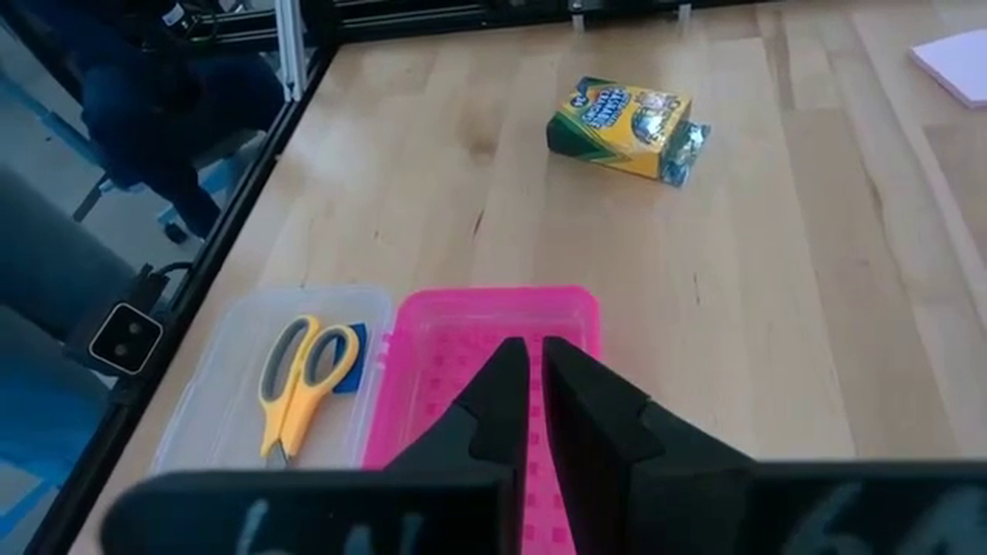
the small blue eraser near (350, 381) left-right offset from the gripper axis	left 10.9cm
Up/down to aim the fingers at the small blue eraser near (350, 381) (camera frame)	down
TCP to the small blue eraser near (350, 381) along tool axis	20.4cm
